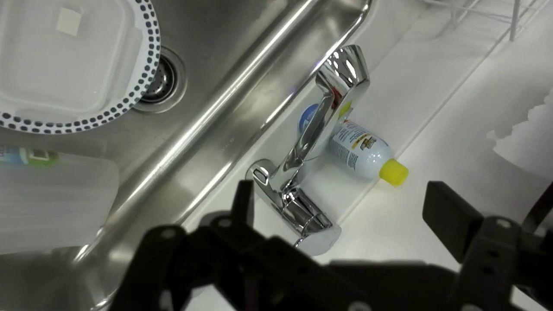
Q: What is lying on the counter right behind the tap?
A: A pale bottle with a yellow cap is lying on its side there.
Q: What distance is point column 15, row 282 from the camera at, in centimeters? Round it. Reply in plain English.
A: Point column 15, row 282 sits about 49 cm away.
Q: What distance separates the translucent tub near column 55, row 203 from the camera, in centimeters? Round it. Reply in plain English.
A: Maybe 45 cm.
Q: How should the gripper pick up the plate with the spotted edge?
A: It should grip the plate by its rim and keep it level so the clear container on top doesn't slide off.
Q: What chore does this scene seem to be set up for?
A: Washing dishes at a sink
